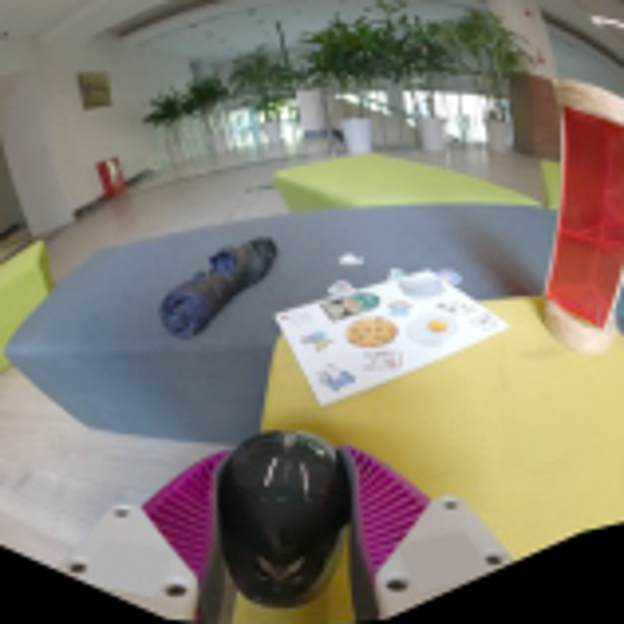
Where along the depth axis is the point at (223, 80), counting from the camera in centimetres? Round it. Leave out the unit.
525
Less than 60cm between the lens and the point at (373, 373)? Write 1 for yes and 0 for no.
1
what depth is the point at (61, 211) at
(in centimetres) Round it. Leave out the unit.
358
